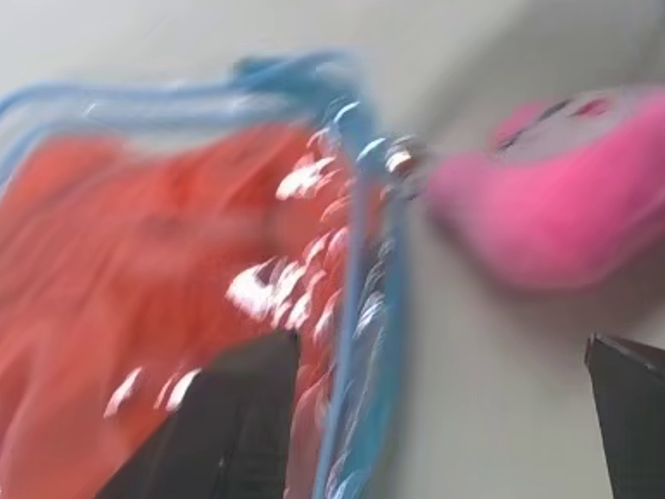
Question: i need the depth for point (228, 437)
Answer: 6.8 centimetres

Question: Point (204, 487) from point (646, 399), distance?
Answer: 5.1 centimetres

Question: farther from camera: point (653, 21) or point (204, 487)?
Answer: point (653, 21)

